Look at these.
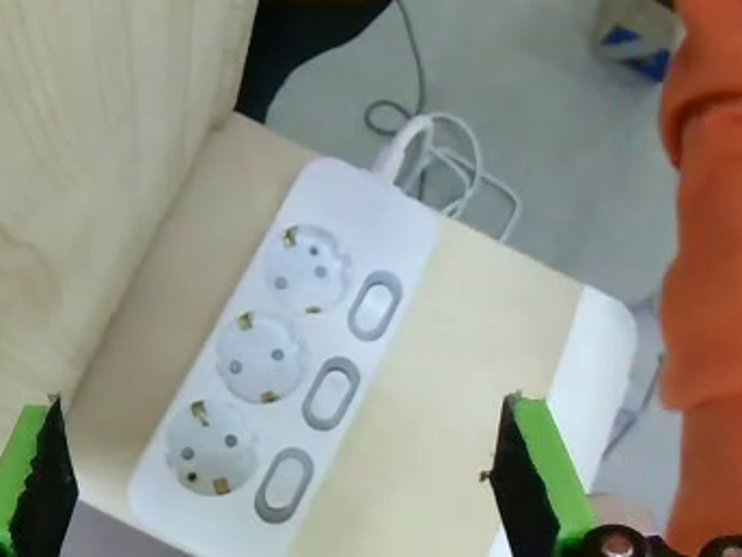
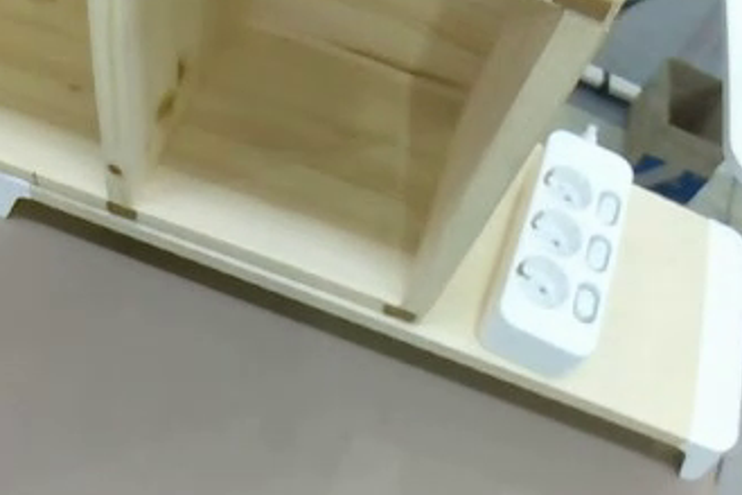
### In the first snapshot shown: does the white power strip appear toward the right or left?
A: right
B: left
B

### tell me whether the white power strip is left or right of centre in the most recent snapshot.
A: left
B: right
B

